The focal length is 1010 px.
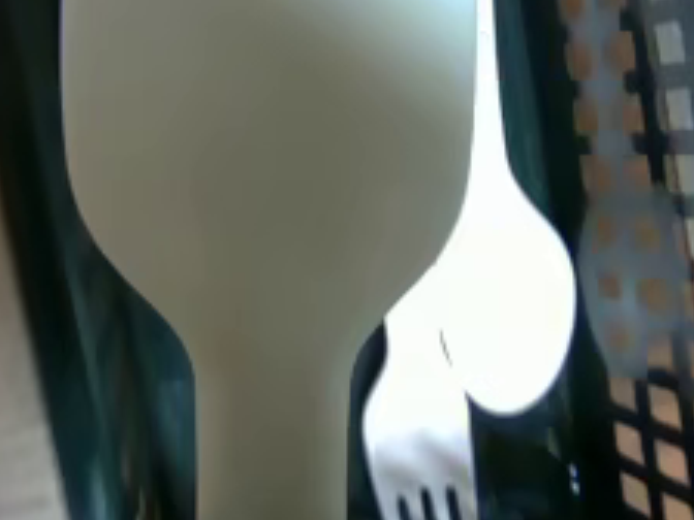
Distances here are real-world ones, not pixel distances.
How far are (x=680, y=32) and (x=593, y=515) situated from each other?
0.384 ft

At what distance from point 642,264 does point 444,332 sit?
46 mm

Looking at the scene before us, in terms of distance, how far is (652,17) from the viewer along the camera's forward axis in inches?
7.59

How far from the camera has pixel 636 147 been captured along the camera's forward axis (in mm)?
207

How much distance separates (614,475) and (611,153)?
7.4cm

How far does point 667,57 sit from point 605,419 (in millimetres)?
87

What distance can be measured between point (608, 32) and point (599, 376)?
0.256ft

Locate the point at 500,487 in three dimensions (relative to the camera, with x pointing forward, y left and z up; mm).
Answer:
(244, -36, -54)

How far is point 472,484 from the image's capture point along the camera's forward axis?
24.0 centimetres

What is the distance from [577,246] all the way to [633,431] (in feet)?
0.14

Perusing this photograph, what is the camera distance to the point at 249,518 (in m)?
0.09

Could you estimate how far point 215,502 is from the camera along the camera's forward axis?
9.1 centimetres

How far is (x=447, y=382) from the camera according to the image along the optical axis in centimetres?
23.4

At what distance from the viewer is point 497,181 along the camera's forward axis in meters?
0.23

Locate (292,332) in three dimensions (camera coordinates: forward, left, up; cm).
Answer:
(9.1, 0.5, -0.7)

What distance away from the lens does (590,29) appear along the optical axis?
213 mm

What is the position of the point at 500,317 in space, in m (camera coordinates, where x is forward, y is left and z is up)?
(0.236, -0.035, -0.013)

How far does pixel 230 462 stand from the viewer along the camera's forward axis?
0.09 m
